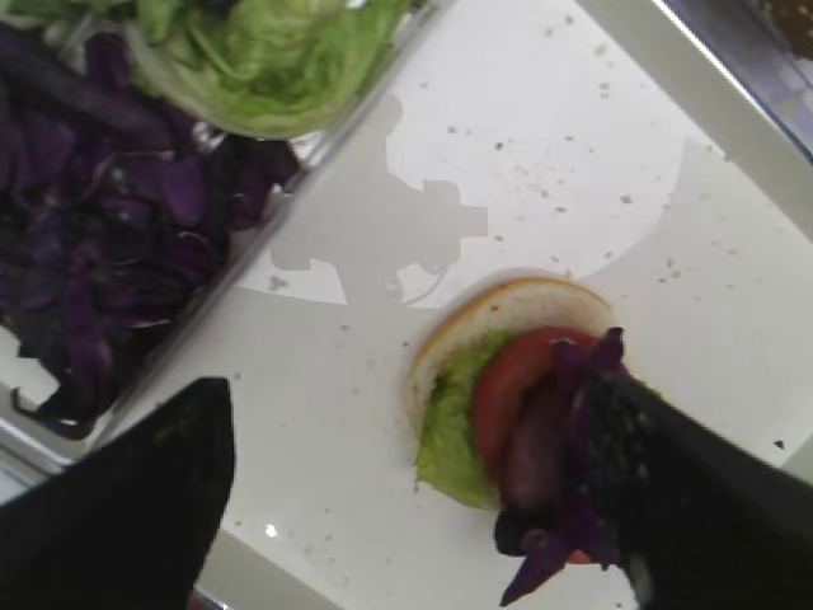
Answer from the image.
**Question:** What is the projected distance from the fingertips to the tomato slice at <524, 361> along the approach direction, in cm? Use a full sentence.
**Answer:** To be level with the tomato slice at <524, 361>, the gripper must still advance 8.1 centimetres.

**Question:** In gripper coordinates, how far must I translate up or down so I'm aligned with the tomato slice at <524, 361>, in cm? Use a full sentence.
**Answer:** The up/down move of the end effector in its own frame that lines it up with the tomato slice at <524, 361> is 3.3 centimetres down.

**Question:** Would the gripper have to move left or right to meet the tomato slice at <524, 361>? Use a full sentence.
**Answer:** The lateral correction needed for the tomato slice at <524, 361> is to the right.

